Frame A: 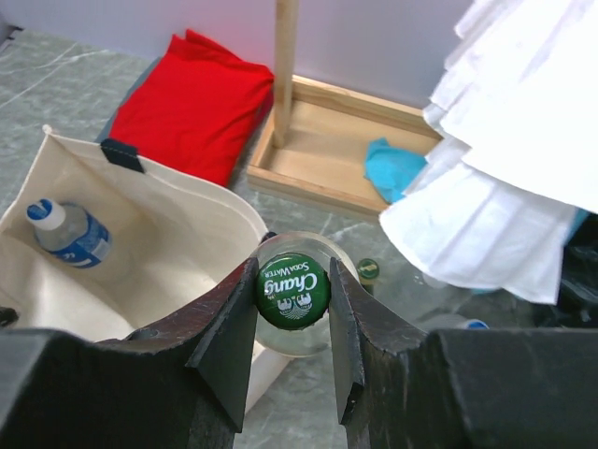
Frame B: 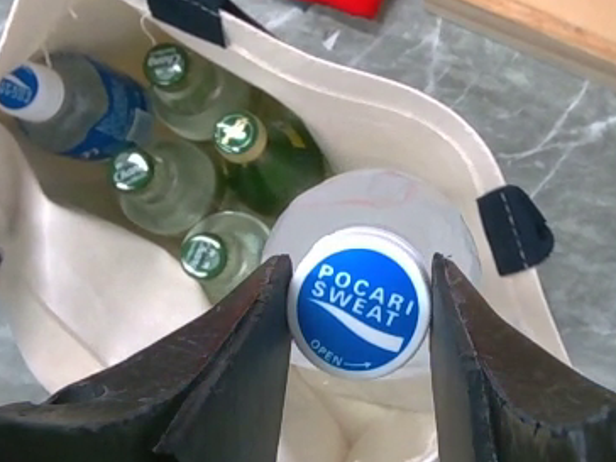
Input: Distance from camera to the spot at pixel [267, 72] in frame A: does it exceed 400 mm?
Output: yes
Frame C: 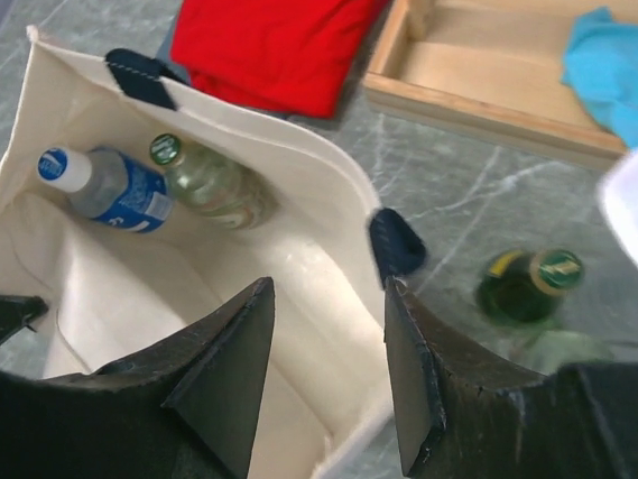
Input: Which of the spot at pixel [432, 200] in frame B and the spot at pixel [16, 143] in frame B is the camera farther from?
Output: the spot at pixel [16, 143] in frame B
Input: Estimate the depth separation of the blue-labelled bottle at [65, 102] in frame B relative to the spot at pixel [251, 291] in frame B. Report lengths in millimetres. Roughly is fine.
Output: 260 mm
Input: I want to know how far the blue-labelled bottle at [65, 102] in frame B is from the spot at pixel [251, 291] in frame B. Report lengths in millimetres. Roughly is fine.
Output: 300 mm
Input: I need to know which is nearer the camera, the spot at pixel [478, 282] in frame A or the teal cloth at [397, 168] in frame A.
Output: the spot at pixel [478, 282] in frame A
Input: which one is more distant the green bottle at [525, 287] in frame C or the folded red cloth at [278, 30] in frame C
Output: the folded red cloth
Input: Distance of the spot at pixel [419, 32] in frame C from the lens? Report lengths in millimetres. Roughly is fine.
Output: 492 mm
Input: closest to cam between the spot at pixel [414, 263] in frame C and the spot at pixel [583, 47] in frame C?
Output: the spot at pixel [414, 263] in frame C
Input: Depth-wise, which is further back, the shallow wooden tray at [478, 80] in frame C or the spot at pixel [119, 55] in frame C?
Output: the shallow wooden tray at [478, 80] in frame C
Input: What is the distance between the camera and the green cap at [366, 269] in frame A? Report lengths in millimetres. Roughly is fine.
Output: 405 mm
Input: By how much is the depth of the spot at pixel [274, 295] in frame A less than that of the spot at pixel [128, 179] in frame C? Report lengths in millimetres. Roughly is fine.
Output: 264 mm
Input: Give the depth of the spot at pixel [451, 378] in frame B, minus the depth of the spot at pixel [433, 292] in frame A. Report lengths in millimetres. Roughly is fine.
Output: -319 mm
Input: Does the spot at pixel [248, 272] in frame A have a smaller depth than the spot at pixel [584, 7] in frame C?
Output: yes
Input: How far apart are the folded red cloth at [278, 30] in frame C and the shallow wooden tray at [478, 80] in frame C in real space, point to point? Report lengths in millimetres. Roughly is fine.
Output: 232 mm
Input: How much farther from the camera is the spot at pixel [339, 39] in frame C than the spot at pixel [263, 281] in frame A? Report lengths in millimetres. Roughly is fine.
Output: 363 mm
